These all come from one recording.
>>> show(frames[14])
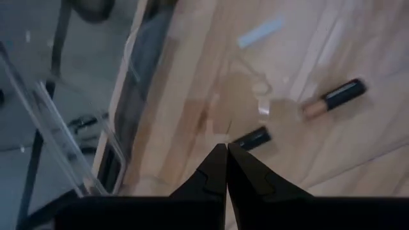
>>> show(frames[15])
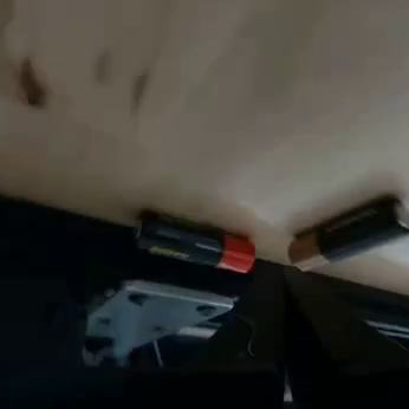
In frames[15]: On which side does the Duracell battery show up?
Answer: right
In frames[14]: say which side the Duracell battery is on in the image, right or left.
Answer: right
